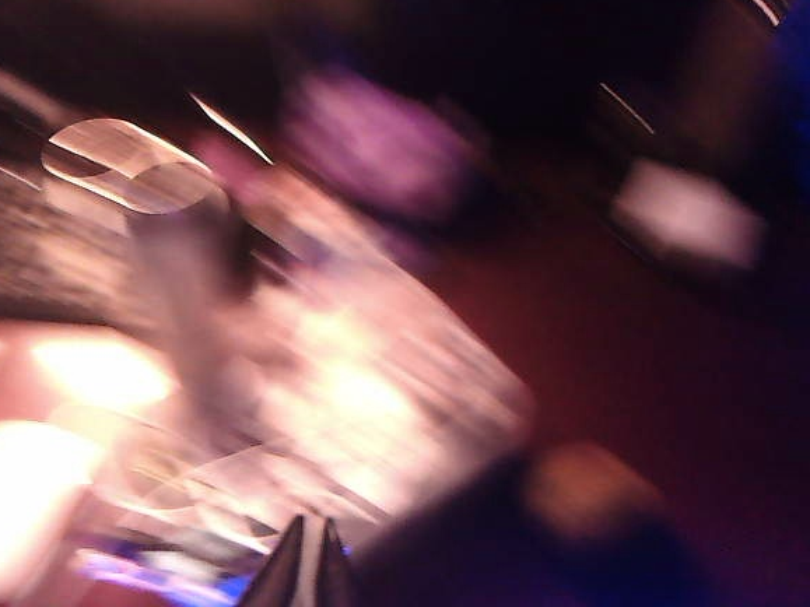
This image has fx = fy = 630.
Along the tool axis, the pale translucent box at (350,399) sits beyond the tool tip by 9.5 in.
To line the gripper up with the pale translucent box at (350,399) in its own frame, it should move 0.3 in left and 7.1 in down.
